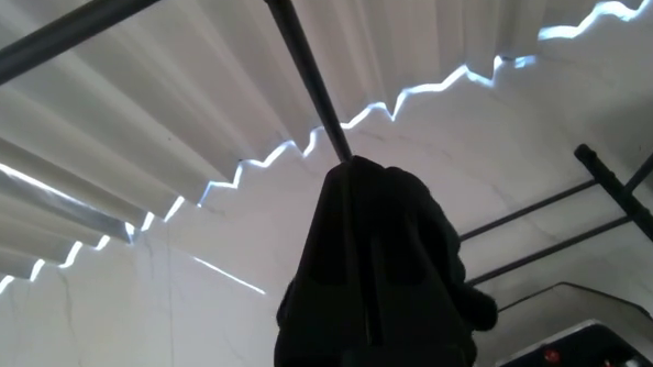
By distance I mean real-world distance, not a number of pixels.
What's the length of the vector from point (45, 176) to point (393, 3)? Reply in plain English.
About 4.3 ft apart.
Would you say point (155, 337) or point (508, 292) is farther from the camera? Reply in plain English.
Point (155, 337) sits farther back.
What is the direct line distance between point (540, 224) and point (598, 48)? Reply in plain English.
Just about 2.5 ft.
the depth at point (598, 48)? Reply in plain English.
The camera is 4.5 ft from point (598, 48).
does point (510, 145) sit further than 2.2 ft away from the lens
yes
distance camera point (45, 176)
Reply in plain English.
Around 4.0 ft.
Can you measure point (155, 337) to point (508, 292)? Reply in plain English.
roughly 4.1 ft
